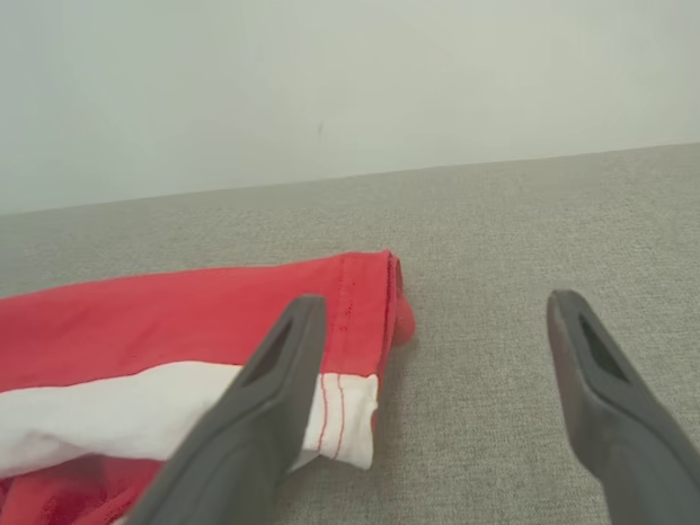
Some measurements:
How far are point (409, 430) and point (135, 259) from each other (cm)? Answer in a sentence. -> The estimated distance from point (135, 259) to point (409, 430) is 24.1 cm.
So how far away from us is point (416, 187) in this picture (cm)? Answer in a sentence. -> The distance from the camera to point (416, 187) is 43.0 cm.
How far from the camera would you say point (577, 6) is (cm)? Answer in a sentence. -> The distance from the camera to point (577, 6) is 55.1 cm.
